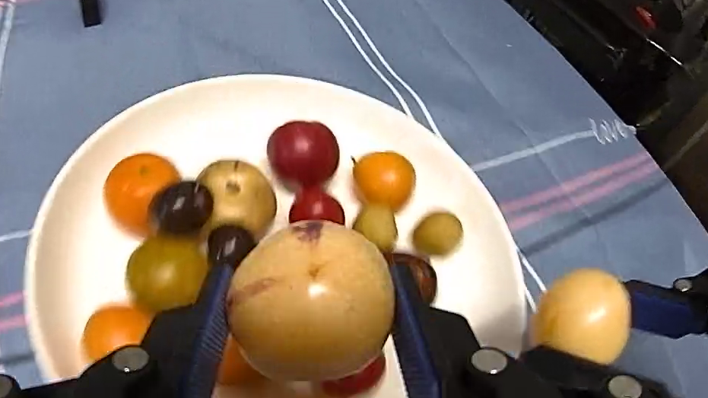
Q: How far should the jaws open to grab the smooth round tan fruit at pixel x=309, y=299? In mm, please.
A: 39
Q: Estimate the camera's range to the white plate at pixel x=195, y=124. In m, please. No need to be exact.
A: 0.28
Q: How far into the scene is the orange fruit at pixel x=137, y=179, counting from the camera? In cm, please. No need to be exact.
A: 23
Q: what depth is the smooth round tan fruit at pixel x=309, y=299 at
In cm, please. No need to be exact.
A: 10
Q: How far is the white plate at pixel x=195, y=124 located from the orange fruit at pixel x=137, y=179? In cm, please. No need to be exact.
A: 7
